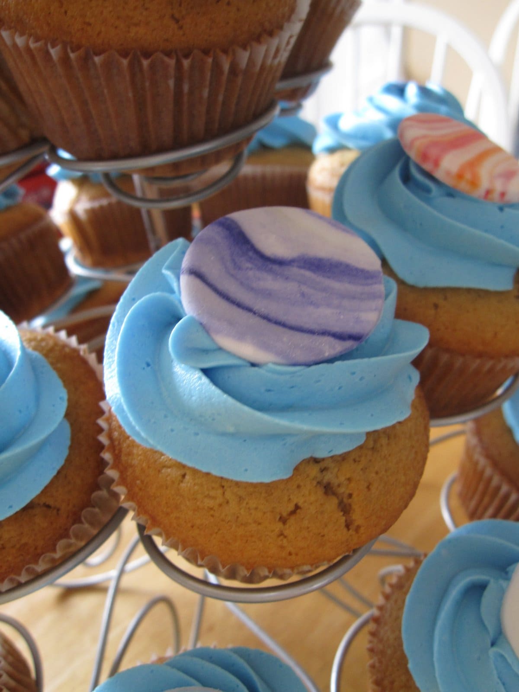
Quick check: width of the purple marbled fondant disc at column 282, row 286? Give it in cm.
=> 4.1 cm.
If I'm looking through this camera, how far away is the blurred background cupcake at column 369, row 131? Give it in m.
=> 0.259 m.
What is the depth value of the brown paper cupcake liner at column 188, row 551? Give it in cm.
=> 15.5 cm.
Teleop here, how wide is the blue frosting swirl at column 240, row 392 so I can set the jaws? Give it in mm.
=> 61 mm.
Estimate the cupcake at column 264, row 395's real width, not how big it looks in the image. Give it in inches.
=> 2.9 in.
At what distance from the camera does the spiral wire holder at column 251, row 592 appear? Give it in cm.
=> 14.5 cm.
